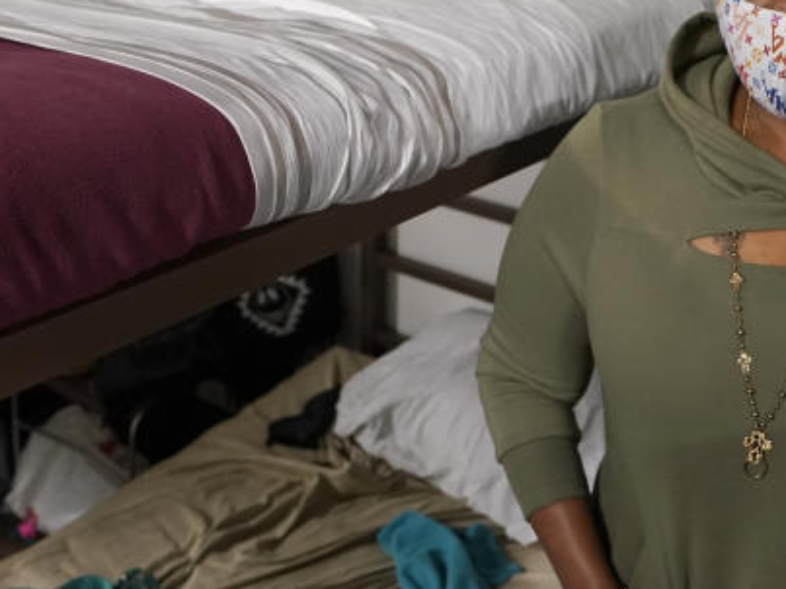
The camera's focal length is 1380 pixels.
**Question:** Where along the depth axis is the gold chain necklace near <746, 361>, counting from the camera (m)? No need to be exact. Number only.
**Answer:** 1.09

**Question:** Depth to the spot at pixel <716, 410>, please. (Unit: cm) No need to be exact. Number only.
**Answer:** 110

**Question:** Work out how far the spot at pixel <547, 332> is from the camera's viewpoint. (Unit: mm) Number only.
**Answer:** 1195

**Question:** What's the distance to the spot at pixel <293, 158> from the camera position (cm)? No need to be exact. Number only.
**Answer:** 138

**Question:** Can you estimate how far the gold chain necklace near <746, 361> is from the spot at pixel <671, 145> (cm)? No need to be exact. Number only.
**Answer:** 19

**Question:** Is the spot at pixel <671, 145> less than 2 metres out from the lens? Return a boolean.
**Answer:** True

